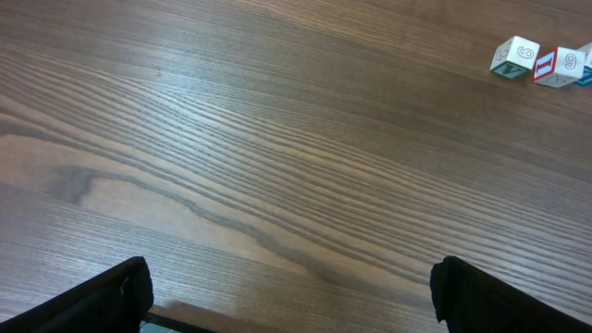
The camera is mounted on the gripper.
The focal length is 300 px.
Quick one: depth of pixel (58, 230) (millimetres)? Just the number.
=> 324
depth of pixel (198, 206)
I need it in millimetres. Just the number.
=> 327
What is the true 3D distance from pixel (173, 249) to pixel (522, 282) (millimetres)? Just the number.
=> 379
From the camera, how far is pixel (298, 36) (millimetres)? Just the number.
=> 346
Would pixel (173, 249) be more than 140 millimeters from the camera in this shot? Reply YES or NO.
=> YES.
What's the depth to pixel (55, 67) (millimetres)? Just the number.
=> 340
